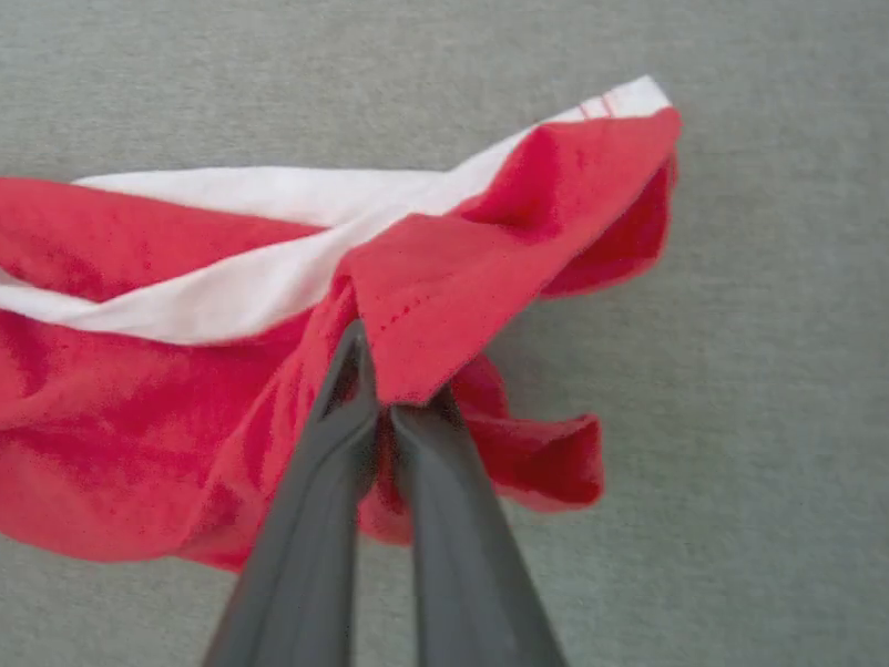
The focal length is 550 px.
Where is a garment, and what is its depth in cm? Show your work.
Pixel: (7, 355)
Edge pixels: (168, 172), (216, 565)
Span in the image = sqrt((216 - 168)^2 + (565 - 172)^2) = 396 px
Actual span: about 13.1 cm
Distance = focal length * actual span / span in the image = 550 * 13.1 / 396 = 18.2 cm
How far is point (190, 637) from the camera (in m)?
0.170
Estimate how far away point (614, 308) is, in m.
0.148
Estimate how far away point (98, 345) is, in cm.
18.7
